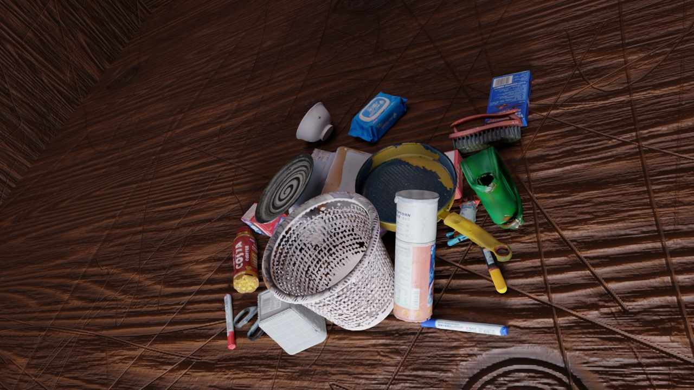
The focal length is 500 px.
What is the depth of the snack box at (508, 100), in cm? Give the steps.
Edges: (522, 71), (522, 126)
True size across the line of sight: about 12.3 cm
Size in pixels = 126 - 71 = 55 px
Distance from the camera = focal length * true size / size in pixels = 500 * 12.3 / 55 = 111.8 cm
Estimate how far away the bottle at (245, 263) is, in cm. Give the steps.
Edges: (245, 226), (246, 293)
True size across the line of sight: about 15.8 cm
Size in pixels = sqrt((246 - 245)^2 + (293 - 226)^2) = 67 px
Distance from the camera = focal length * true size / size in pixels = 500 * 15.8 / 67 = 117.9 cm
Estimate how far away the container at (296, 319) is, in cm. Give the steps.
Edges: (257, 300), (326, 337)
True size across the line of sight: about 15.0 cm
Size in pixels = sqrt((326 - 257)^2 + (337 - 300)^2) = 78 px
Distance from the camera = focal length * true size / size in pixels = 500 * 15.0 / 78 = 96.2 cm
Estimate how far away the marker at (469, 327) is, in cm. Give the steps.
Edges: (421, 322), (508, 331)
True size across the line of sight: about 14.4 cm
Size in pixels = sqrt((508 - 421)^2 + (331 - 322)^2) = 87 px
Distance from the camera = focal length * true size / size in pixels = 500 * 14.4 / 87 = 82.8 cm
